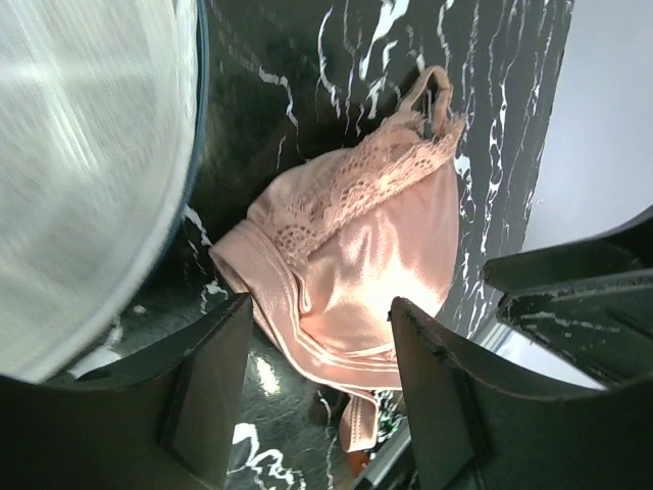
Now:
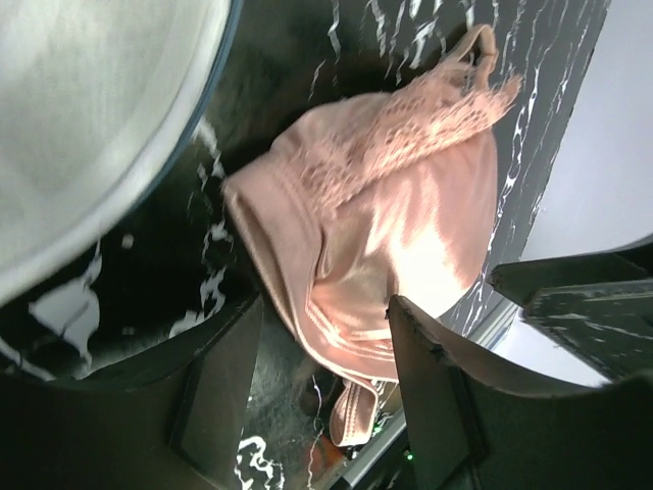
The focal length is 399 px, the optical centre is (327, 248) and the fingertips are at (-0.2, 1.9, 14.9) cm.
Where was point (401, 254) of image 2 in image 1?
[371, 284]
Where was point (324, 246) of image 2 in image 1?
[301, 288]
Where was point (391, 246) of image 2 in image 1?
[360, 280]
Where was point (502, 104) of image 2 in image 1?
[445, 150]
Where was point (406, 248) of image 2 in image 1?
[376, 279]
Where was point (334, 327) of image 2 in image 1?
[326, 349]
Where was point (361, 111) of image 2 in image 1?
[322, 172]
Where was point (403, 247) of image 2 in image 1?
[372, 279]
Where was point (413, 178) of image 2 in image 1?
[372, 222]
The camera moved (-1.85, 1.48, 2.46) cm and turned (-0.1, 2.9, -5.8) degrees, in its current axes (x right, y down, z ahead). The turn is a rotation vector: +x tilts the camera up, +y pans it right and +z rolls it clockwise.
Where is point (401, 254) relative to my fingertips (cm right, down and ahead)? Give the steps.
Match in image 1: (371, 284)
Lens distortion: small
Corrected for the turn = (371, 284) rotated by (0.1, -2.9, 5.8) degrees = (347, 286)
Parallax in x = 347 - 401 = -54 px
Pixels from centre = 347 - 327 = 20 px
Depth = (focal length * move right - pixels from centre * move ahead) / parallax = (399 * (-1.85) - 20 * 2.46) / (-54) = (-738.15 - 49.2) / (-54) = -787.35 / (-54) = 14.6 cm
Right of the camera = (x - centre x) * depth / focal length = (401 - 327) * 14.6 / 399 = 2.7 cm
Down from the camera = (y - centre y) * depth / focal length = (254 - 248) * 14.6 / 399 = 0.2 cm
From the fingertips = (right, down, depth) - fingertips = (2.7, 0.2, 14.6) - (-0.2, 1.9, 14.9) = (2.9, -1.7, -0.3) cm
If I closed now, would that point be between the fingertips? maybe
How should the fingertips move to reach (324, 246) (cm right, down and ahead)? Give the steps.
Match in image 1: (301, 288)
Lens distortion: small
Corrected for the turn = (301, 288) rotated by (0.1, -2.9, 5.8) degrees = (277, 284)
Parallax in x = 277 - 324 = -47 px
Pixels from centre = 277 - 327 = -50 px
Depth = (focal length * move right - pixels from centre * move ahead) / parallax = (399 * (-1.85) - (-50) * 2.46) / (-47) = (-738.15 - (-123)) / (-47) = -615.15 / (-47) = 13.1 cm
Right of the camera = (x - centre x) * depth / focal length = (324 - 327) * 13.1 / 399 = -0.1 cm
Down from the camera = (y - centre y) * depth / focal length = (246 - 248) * 13.1 / 399 = -0.1 cm
From the fingertips = (right, down, depth) - fingertips = (-0.1, -0.1, 13.1) - (-0.2, 1.9, 14.9) = (0.1, -2.0, -1.8) cm
If I closed now, would that point be between the fingertips? no
